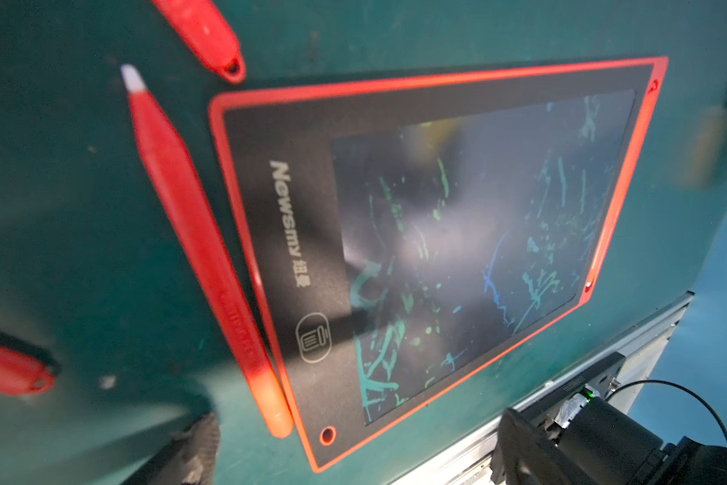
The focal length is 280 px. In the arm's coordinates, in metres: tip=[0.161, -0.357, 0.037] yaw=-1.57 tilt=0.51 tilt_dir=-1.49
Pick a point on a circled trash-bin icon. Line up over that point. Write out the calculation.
Circled trash-bin icon: at (314, 338)
Where the gripper would land: (333, 373)
Offset right in the picture ≈ -0.006 m
Offset up in the picture ≈ 0.019 m
Picture right, in the arm's axes = (cos(yaw), sin(yaw)) = (cos(-1.57), sin(-1.57)) = (0.001, -1.000)
Picture up, in the arm's axes = (-sin(yaw), cos(yaw)) = (1.000, 0.001)
Move = offset right × picture right + offset up × picture up = -0.006 × (0.001, -1.000) + 0.019 × (1.000, 0.001) = (0.019, 0.006) m
Goal = tip + move = (0.161, -0.357) + (0.019, 0.006) = (0.180, -0.351) m
Distance to move = √(0.019² + 0.006²) = 0.01992 m
Lined up before moving (within 0.02 m)? 0.01992 < 0.02, so yes
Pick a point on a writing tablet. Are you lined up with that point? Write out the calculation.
Writing tablet: at (440, 253)
Where the gripper would land: (333, 373)
Offset right in the picture ≈ 0.051 m
Offset up in the picture ≈ 0.037 m
Picture right, in the arm's axes = (cos(yaw), sin(yaw)) = (cos(-1.57), sin(-1.57)) = (0.001, -1.000)
Picture up, in the arm's axes = (-sin(yaw), cos(yaw)) = (1.000, 0.001)
Move = offset right × picture right + offset up × picture up = 0.051 × (0.001, -1.000) + 0.037 × (1.000, 0.001) = (0.037, -0.051) m
Goal = tip + move = (0.161, -0.357) + (0.037, -0.051) = (0.198, -0.408) m
Distance to move = √(0.037² + (-0.051)²) = 0.063 m
Lined up (within 0.02 m)? 0.063 ≥ 0.02, so no
